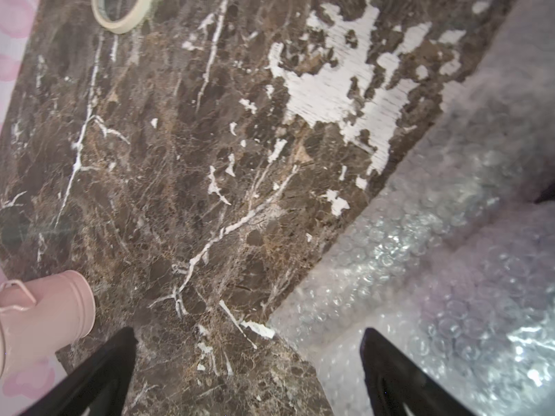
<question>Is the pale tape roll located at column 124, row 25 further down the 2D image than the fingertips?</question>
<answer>No.</answer>
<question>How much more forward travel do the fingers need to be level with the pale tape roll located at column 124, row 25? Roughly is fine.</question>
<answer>Something like 27 centimetres.</answer>
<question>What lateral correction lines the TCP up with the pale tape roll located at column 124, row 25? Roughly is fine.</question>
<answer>Probably 14 centimetres to the left.</answer>
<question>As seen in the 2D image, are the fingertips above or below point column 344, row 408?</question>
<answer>In the 2D image, the fingertips are above point column 344, row 408.</answer>
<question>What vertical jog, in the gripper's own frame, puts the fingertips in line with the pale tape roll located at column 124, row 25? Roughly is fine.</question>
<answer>Moving 14 centimetres up aligns it.</answer>
